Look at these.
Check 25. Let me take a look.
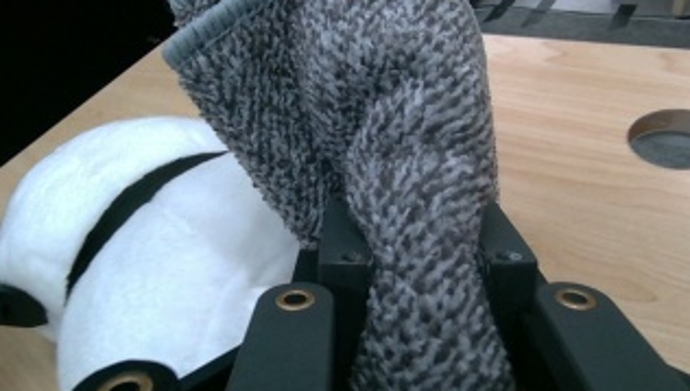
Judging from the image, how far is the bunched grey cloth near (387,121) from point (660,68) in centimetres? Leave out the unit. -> 29.8
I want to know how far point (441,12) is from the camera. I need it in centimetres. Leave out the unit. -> 8.0
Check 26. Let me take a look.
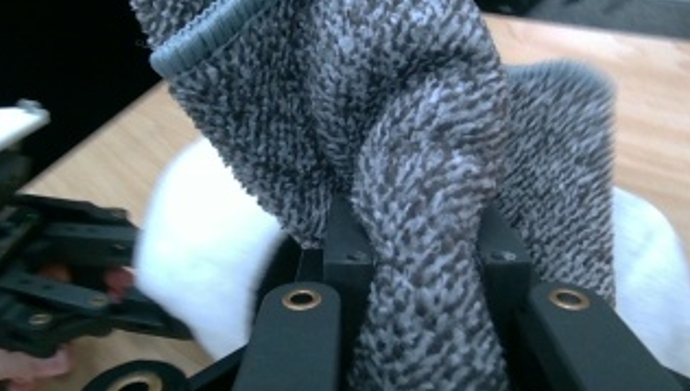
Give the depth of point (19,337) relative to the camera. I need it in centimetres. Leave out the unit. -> 20.3
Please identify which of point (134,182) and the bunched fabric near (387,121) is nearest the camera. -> bunched fabric near (387,121)
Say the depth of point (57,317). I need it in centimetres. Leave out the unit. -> 20.5
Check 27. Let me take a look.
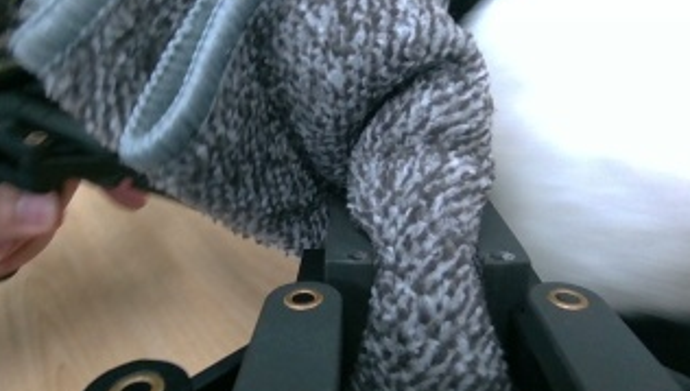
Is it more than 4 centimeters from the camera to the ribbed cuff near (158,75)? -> yes
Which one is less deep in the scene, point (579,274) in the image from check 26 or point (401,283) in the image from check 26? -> point (401,283) in the image from check 26
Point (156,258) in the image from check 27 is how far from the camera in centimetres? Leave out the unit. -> 29.5
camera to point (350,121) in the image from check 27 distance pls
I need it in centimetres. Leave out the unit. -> 8.3
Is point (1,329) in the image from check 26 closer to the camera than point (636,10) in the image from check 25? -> yes
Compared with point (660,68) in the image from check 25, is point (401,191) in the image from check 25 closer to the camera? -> yes
